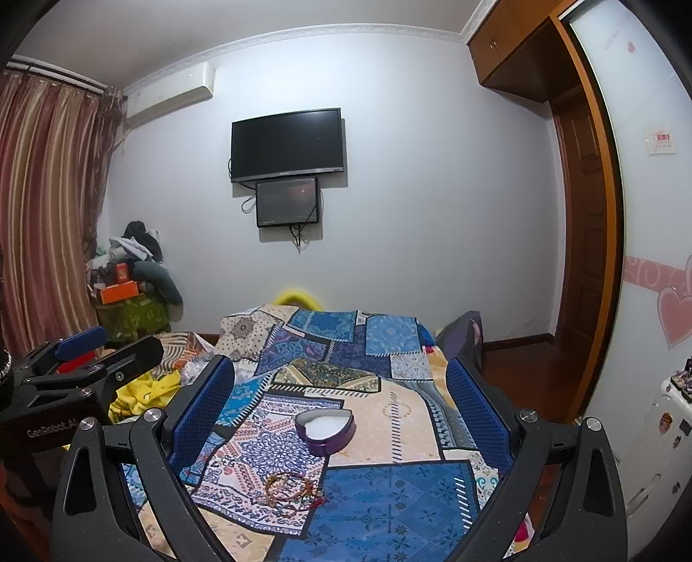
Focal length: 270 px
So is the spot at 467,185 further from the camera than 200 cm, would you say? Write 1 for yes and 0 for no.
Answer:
0
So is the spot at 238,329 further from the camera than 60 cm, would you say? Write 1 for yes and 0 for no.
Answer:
1
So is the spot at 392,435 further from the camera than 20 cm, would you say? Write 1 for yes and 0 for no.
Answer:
1
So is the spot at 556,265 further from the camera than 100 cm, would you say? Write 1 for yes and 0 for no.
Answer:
1
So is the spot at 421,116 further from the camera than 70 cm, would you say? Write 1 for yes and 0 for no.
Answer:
1
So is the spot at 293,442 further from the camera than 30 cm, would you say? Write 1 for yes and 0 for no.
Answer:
1
